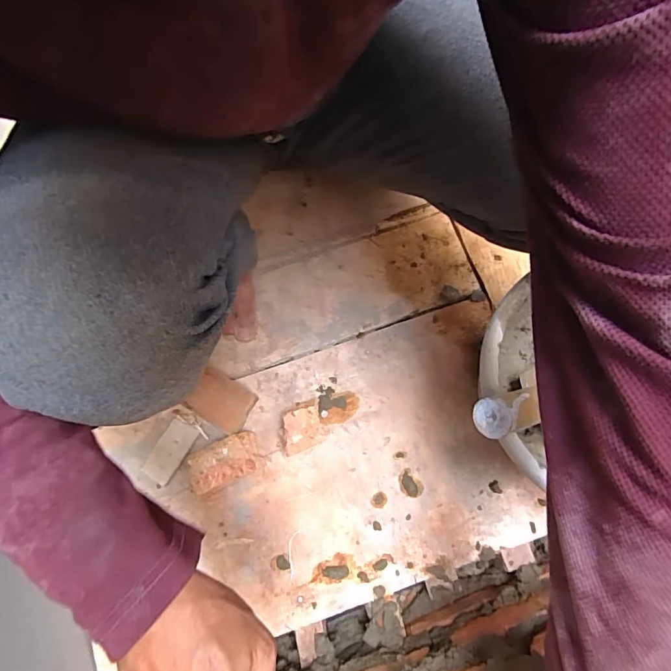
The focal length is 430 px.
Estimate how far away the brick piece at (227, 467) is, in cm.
51.1
